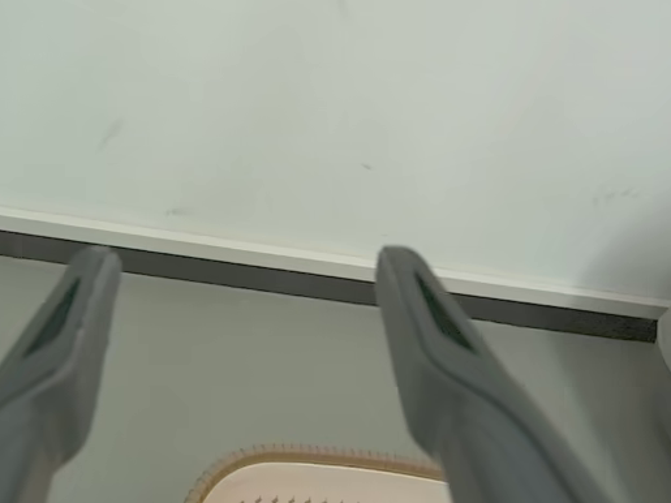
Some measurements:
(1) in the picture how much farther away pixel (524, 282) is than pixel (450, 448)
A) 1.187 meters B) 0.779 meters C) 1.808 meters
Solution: B)
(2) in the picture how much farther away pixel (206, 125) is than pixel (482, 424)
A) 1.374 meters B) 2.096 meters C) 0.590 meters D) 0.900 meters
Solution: C)
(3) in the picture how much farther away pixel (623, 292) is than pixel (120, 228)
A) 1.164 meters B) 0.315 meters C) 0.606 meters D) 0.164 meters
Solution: D)
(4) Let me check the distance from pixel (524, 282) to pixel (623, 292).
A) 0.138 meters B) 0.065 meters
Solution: A)
